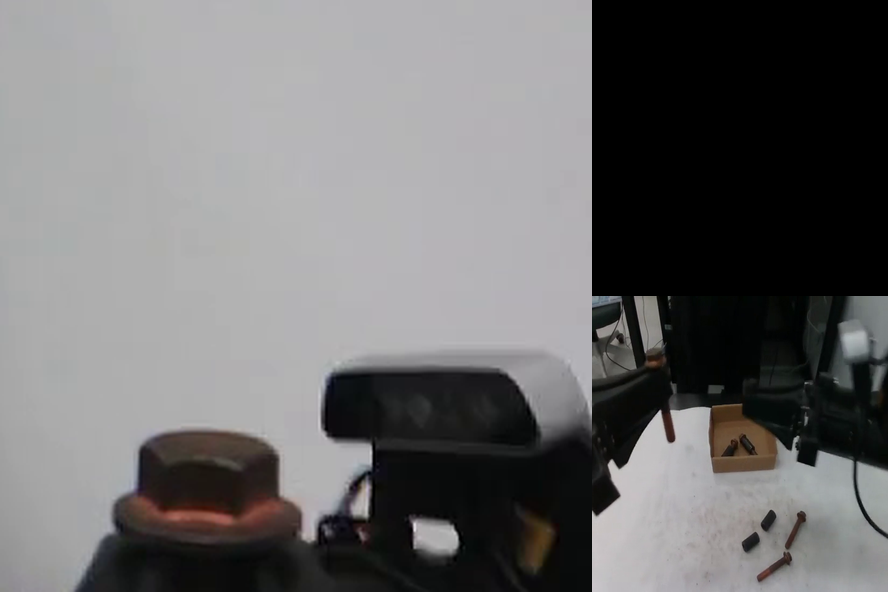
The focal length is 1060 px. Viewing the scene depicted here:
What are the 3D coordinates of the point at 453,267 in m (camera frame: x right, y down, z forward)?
(0.101, -0.018, 0.706)

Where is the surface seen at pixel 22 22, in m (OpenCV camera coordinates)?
(-0.222, -0.223, 0.852)

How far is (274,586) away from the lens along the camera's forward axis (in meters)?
0.101

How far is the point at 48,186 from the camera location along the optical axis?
2.848 feet

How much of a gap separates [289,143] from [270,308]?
0.122 metres

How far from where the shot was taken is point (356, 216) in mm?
735

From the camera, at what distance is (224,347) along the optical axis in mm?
806

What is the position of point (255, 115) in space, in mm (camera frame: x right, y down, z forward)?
(-29, -129, 762)

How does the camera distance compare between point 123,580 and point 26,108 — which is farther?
point 26,108

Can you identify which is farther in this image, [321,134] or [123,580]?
[321,134]

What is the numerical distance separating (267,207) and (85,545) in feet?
1.166

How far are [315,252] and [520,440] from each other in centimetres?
47.4

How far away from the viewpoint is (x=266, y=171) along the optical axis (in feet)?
2.509

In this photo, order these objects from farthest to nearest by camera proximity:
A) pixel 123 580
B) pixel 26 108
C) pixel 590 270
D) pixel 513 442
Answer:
pixel 26 108
pixel 590 270
pixel 513 442
pixel 123 580

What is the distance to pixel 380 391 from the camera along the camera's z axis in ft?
1.021

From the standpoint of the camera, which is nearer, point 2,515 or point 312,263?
point 312,263

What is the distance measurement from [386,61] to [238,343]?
0.768 feet

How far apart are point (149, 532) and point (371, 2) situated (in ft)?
2.102

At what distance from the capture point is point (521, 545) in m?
0.303

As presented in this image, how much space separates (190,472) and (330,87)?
64.1cm

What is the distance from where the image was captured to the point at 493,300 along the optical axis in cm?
69.3

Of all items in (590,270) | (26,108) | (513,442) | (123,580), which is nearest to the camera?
(123,580)

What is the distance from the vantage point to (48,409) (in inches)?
35.67
